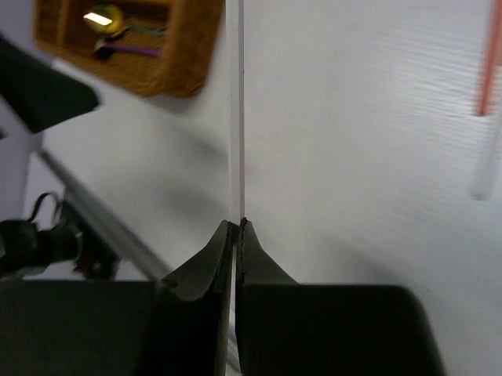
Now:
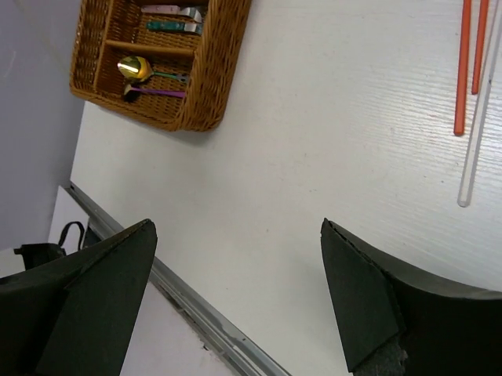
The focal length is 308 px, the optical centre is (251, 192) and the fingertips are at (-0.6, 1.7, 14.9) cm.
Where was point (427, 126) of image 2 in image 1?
[443, 103]
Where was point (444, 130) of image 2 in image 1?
[463, 108]
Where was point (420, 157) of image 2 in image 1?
[433, 139]
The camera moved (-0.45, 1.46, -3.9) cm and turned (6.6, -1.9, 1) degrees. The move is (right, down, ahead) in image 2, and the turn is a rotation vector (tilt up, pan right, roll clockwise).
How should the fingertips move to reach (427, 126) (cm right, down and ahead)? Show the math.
In image 1: (443, 103)
Lens distortion: small
Corrected for the turn = (443, 103) rotated by (-6.6, 1.9, -1) degrees = (451, 136)
Shift in x = 451 - 427 = 24 px
Pixels from centre = 451 - 251 = 200 px
Depth = (focal length · move right - pixels from centre · move ahead) / shift = (308 · (-0.45) - 200 · (-3.9)) / 24 = (-138.6 - (-780)) / 24 = 641.4 / 24 = 26.7 cm
Right of the camera ≈ 15.4 cm
Down from the camera ≈ -5.8 cm
From the fingertips = (right, down, depth) - fingertips = (15.4, -5.8, 26.7) - (-0.6, 1.7, 14.9) = (16.0, -7.5, 11.8) cm
If I closed now, would that point be between the fingertips? no
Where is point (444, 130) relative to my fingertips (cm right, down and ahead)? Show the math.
In image 1: (463, 108)
Lens distortion: small
Corrected for the turn = (463, 108) rotated by (-6.6, 1.9, -1) degrees = (472, 140)
Shift in x = 472 - 444 = 28 px
Pixels from centre = 472 - 251 = 221 px
Depth = (focal length · move right - pixels from centre · move ahead) / shift = (308 · (-0.45) - 221 · (-3.9)) / 28 = (-138.6 - (-861.9)) / 28 = 723.3 / 28 = 25.8 cm
Right of the camera ≈ 16.4 cm
Down from the camera ≈ -5.3 cm
From the fingertips = (right, down, depth) - fingertips = (16.4, -5.3, 25.8) - (-0.6, 1.7, 14.9) = (17.0, -7.0, 10.9) cm
If I closed now, would that point be between the fingertips? no
